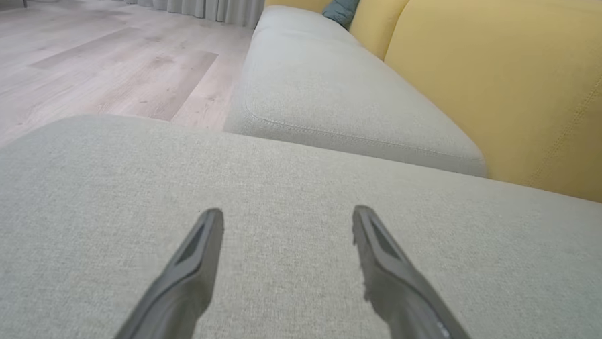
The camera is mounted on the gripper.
The distance from the camera to pixel <202, 18> exceeds that to pixel <396, 283> by 3443mm.
In camera coordinates, pixel <21, 294> has a depth of 187mm.
Pixel <170, 180> lies at roughly 320mm from the camera.
The range from the camera to pixel <29, 275> is 200mm.
